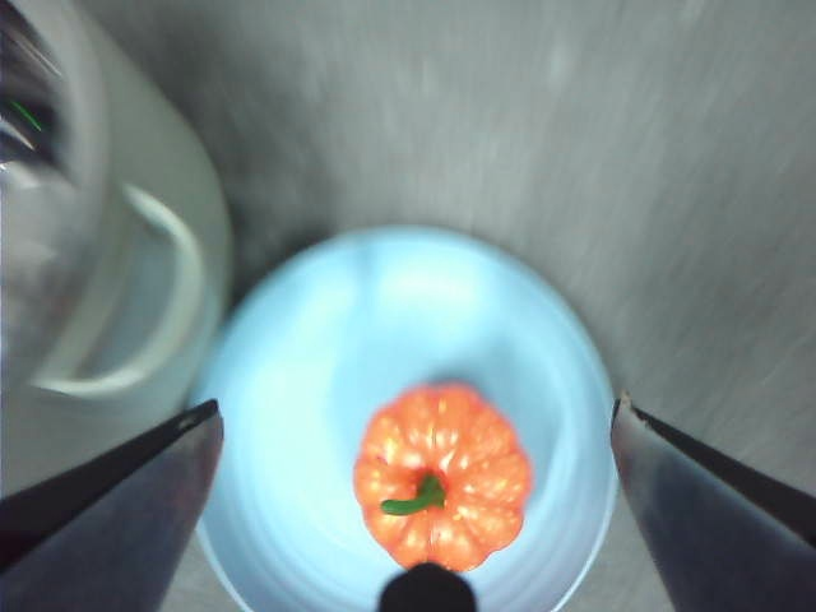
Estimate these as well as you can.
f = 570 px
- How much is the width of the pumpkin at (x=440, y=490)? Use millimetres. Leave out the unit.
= 71
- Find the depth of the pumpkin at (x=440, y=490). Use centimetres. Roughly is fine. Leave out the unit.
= 22
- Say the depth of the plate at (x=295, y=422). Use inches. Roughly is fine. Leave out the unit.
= 12
